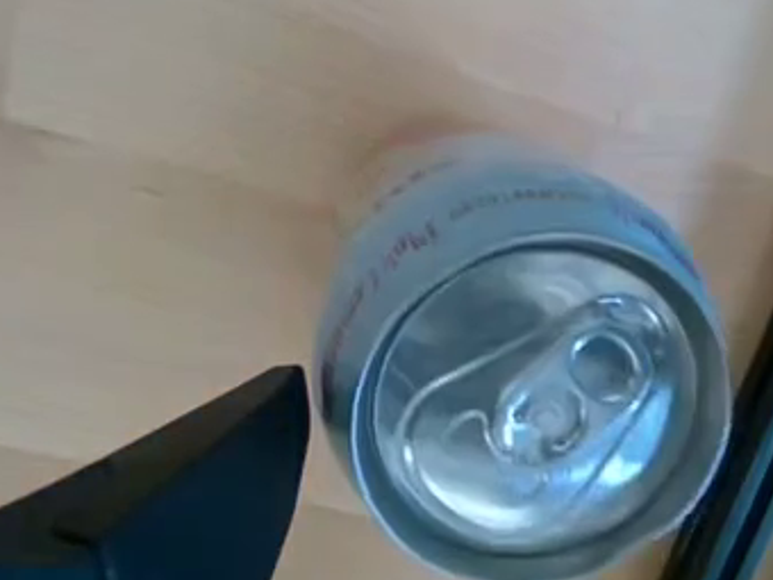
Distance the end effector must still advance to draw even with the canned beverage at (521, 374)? 0.006m
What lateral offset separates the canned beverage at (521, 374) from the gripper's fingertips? Left 0.006m
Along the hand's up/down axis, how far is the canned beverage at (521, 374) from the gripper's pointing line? Up 0.003m
